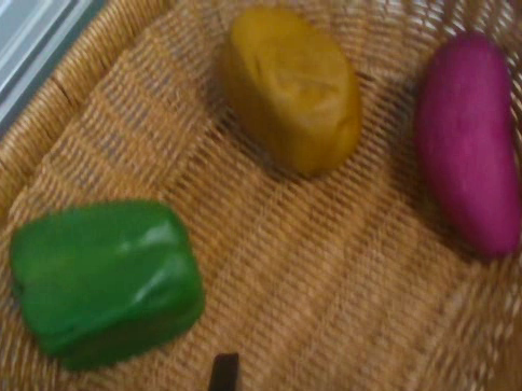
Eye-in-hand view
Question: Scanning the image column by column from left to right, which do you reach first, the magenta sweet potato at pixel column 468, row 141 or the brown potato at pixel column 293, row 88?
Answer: the brown potato

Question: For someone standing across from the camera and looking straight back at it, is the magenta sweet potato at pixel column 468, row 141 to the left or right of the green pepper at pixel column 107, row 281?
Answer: left

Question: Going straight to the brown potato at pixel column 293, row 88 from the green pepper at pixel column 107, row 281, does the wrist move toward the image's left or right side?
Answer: right

